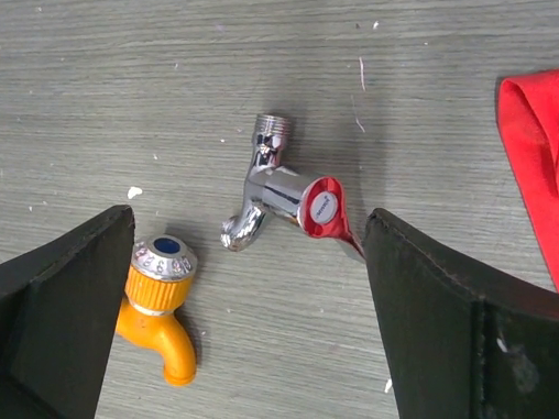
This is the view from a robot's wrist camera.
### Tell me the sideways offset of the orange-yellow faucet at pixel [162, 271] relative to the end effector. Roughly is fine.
left 5 centimeters

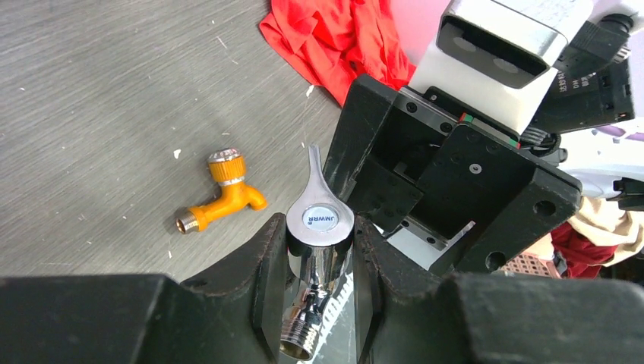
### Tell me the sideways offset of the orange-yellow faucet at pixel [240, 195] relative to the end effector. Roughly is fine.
left 9 centimeters

